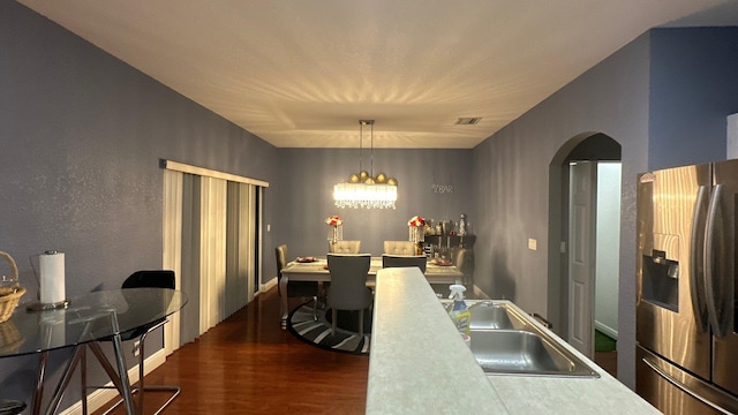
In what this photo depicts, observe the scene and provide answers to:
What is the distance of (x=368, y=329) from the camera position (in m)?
4.28

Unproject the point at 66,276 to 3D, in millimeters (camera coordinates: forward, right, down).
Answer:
(2354, -1896, 430)

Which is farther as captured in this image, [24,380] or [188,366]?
[188,366]

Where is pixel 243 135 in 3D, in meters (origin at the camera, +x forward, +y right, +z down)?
(5.29, -1.76, -1.01)

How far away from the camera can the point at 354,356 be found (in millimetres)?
3619

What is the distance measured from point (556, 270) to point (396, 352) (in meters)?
3.25

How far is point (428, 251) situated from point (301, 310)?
2.06 meters

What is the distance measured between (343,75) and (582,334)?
3.21 m

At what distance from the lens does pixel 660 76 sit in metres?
2.22

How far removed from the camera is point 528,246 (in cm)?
410

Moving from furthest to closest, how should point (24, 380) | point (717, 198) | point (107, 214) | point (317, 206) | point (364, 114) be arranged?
point (317, 206), point (364, 114), point (107, 214), point (24, 380), point (717, 198)

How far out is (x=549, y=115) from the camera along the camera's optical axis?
3547mm

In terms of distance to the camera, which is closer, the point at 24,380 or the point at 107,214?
the point at 24,380

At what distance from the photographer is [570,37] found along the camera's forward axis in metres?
2.34

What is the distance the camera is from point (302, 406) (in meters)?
2.74

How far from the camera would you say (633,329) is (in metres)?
2.32

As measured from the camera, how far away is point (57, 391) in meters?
1.97

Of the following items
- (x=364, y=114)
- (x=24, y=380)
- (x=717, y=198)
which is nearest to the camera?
(x=717, y=198)

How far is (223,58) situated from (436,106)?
2152 millimetres

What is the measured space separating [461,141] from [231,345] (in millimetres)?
4449

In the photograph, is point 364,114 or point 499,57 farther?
point 364,114

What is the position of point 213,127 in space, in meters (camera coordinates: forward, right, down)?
(4.36, -1.80, -0.93)

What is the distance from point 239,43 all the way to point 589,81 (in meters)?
2.56
